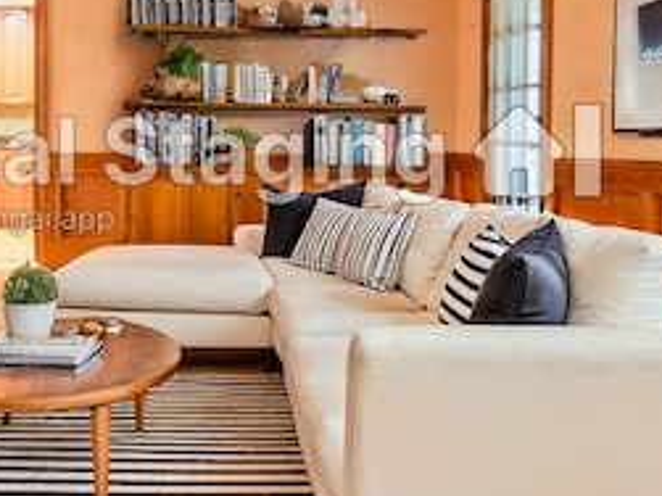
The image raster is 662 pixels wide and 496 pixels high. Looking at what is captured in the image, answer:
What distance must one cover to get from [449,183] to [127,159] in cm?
248

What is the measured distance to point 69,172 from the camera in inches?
213

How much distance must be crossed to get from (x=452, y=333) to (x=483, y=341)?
6cm

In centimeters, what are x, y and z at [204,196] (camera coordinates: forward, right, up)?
(527, -91, 37)

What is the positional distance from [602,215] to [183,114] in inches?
109

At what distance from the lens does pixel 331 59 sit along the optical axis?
19.0ft

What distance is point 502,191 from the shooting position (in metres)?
5.30

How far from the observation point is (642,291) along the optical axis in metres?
1.94

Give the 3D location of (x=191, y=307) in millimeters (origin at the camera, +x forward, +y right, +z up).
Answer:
(3219, -606, -245)

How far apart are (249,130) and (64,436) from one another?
3.46 metres

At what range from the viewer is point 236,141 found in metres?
5.38

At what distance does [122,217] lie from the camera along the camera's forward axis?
213 inches

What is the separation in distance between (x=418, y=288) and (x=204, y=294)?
0.88 meters

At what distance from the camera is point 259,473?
2380 mm

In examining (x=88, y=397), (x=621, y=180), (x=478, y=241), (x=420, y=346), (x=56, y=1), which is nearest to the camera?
(x=420, y=346)

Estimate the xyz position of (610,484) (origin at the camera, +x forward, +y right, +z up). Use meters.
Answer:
(1.53, 0.48, -0.41)

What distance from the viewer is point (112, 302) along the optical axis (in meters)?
3.20

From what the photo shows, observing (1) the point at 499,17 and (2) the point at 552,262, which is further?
(1) the point at 499,17

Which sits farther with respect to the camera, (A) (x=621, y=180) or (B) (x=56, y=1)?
(B) (x=56, y=1)

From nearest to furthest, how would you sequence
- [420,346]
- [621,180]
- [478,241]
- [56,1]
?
[420,346] → [478,241] → [621,180] → [56,1]

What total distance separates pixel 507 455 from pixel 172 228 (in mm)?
4077

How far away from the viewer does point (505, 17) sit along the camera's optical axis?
17.5 ft

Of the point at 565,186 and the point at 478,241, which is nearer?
the point at 478,241
